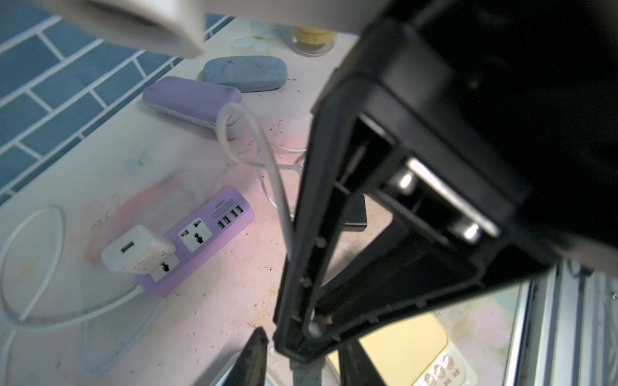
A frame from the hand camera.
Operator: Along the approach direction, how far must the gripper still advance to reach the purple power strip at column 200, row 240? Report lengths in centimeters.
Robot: 16.8 cm
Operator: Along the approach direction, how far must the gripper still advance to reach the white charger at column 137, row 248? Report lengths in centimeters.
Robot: 11.5 cm
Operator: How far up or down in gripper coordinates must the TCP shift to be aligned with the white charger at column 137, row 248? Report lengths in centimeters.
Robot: down: 4.6 cm
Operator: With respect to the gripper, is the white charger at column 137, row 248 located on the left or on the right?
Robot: left
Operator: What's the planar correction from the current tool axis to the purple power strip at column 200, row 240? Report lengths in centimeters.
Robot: left: 13.1 cm; down: 7.5 cm
